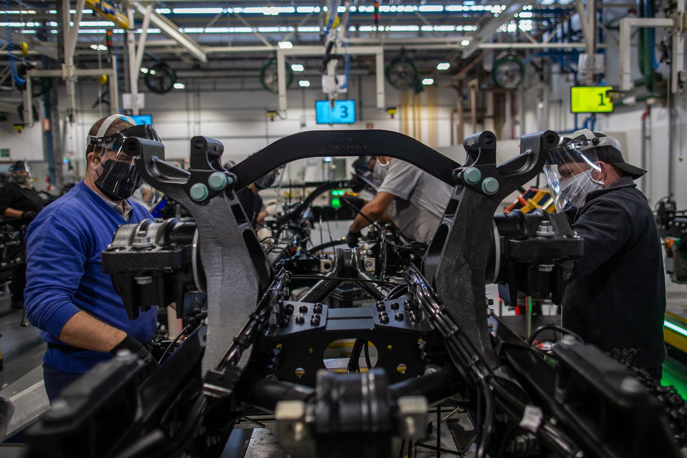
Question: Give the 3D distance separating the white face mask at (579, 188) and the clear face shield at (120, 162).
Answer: 162 cm

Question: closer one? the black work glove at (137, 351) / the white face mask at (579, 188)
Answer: the black work glove

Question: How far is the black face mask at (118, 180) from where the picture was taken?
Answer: 176 cm

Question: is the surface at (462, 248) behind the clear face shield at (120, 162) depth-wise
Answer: no

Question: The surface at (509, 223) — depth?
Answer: 134 cm

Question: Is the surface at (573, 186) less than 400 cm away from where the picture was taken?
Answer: yes

